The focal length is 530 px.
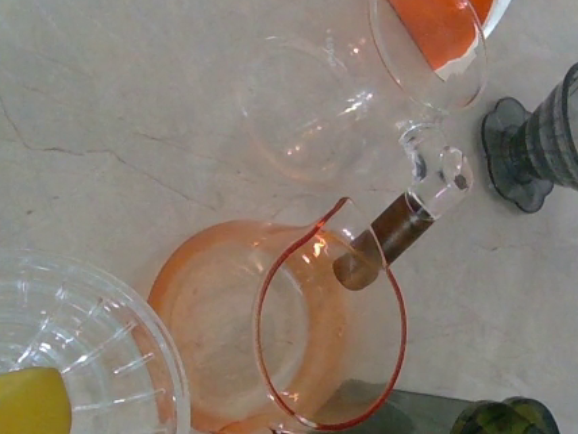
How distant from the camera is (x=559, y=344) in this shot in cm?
42.8

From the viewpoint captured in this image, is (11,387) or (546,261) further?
(546,261)

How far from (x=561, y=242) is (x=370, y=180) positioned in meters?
0.22

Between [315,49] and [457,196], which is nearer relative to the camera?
[457,196]

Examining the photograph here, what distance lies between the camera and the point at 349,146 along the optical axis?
13.33 inches

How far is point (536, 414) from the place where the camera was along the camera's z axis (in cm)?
23.8

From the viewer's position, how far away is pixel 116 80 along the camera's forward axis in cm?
26.4

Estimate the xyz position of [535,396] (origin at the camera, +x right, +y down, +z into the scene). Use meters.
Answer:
(0.190, 0.139, 0.400)

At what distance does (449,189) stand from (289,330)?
120mm

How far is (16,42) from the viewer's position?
24.2cm

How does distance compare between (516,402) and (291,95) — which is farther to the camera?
(291,95)

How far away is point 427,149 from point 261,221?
0.339 feet

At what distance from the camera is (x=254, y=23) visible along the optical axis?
314 mm

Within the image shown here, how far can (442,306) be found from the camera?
1.183 ft

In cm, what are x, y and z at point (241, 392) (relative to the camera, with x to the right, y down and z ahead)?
(-2.4, 8.8, 27.3)

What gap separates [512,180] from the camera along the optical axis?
41.0 centimetres

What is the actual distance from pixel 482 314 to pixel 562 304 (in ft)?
0.36

